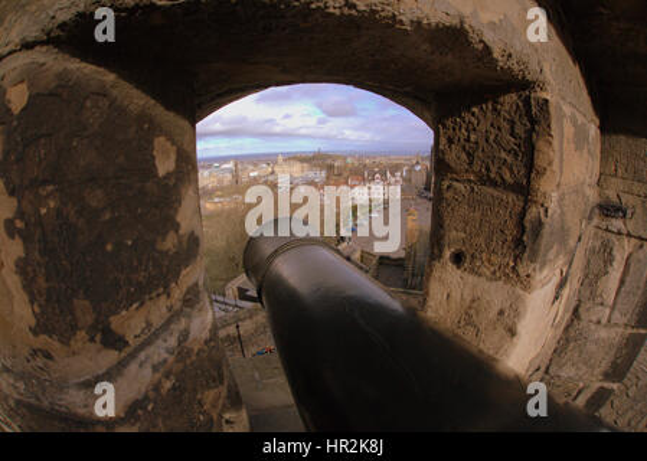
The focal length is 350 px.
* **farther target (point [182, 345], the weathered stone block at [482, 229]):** the weathered stone block at [482, 229]
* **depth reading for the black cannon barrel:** 84.3 centimeters
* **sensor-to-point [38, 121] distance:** 73.7 centimeters
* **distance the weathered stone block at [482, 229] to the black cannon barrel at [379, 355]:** 81.3 centimeters
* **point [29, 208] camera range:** 75.3 centimeters
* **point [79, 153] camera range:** 77.2 centimeters
